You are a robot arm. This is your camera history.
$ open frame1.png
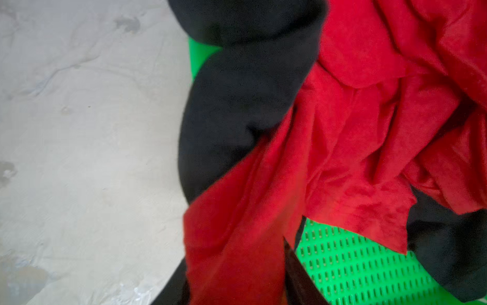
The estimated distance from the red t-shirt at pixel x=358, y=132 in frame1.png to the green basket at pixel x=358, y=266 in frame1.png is 113 millimetres.
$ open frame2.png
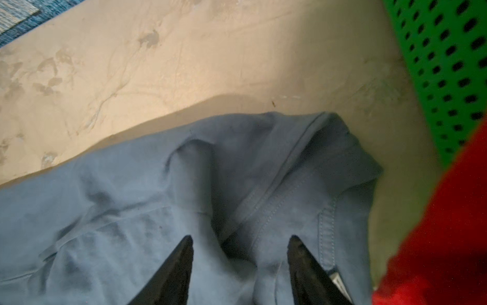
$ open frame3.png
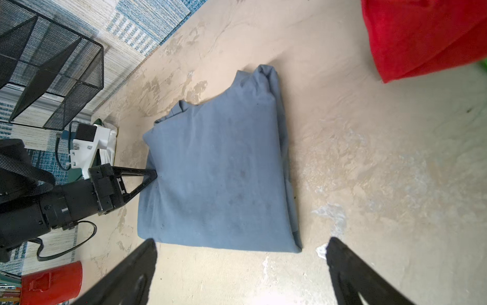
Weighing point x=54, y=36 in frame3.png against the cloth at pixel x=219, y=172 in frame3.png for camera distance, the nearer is the cloth at pixel x=219, y=172 in frame3.png.
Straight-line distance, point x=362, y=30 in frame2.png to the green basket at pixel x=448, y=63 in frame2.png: 62 millimetres.
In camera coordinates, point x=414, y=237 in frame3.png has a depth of 150 millimetres.
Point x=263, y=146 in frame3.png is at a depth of 221 millimetres.
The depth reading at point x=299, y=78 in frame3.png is 227 millimetres.
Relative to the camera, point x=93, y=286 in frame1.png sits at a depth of 138 millimetres.
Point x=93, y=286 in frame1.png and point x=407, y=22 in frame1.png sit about 312 millimetres from each other.
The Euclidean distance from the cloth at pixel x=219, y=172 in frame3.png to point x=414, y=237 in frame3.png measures 212 millimetres.
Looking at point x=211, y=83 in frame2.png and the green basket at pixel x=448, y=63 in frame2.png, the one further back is point x=211, y=83 in frame2.png.
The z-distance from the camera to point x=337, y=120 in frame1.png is 147 millimetres.
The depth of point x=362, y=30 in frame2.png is 129 millimetres.
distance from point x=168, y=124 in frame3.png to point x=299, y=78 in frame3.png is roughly 245 millimetres
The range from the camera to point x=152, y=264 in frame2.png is 148 millimetres.
